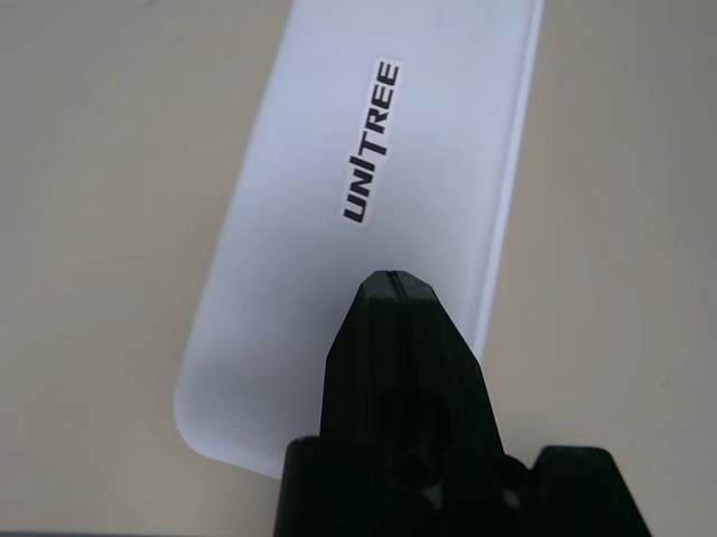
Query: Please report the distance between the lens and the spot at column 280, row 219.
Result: 153 millimetres
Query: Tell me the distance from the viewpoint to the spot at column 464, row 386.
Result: 82 millimetres
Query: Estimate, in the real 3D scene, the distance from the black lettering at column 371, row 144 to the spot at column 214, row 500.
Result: 132 millimetres
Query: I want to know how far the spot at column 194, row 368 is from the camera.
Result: 146 millimetres
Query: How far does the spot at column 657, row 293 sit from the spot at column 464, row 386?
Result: 98 millimetres
